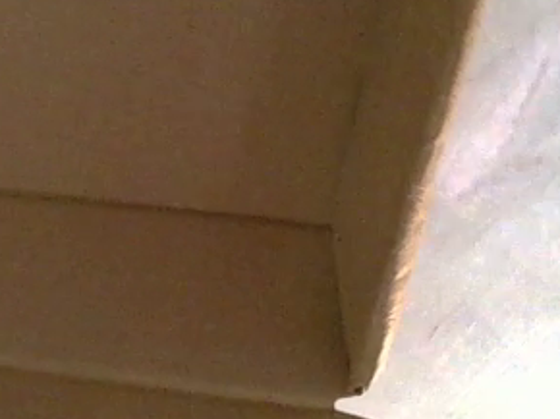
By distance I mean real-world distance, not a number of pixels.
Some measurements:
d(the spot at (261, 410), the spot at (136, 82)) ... 8.5 cm
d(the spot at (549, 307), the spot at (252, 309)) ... 9.1 cm
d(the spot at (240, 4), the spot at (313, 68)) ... 2.4 cm
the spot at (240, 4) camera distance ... 17.2 cm
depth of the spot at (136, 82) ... 18.7 cm
